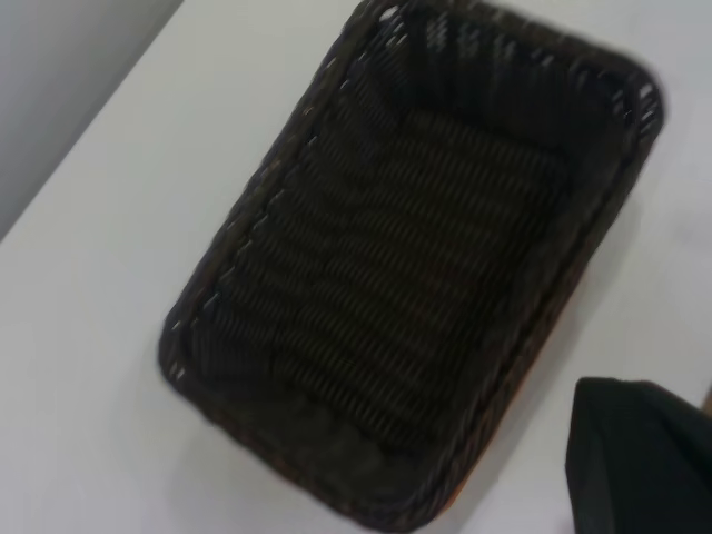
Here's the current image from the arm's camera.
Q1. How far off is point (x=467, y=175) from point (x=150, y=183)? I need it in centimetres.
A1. 29 centimetres

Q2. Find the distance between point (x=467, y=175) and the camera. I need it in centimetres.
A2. Approximately 53 centimetres.

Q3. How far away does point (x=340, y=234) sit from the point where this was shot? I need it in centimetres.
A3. That's 53 centimetres.

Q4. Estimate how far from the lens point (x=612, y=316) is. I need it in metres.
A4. About 0.48 metres from the camera.

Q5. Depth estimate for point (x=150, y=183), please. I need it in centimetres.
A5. Around 62 centimetres.

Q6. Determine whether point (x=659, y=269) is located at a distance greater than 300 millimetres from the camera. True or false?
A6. True

